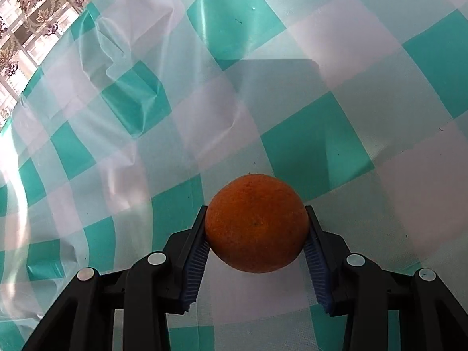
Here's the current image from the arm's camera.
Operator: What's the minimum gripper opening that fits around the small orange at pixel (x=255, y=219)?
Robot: 1.6 inches or so.
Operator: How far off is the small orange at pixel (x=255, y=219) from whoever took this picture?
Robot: About 3.4 inches.
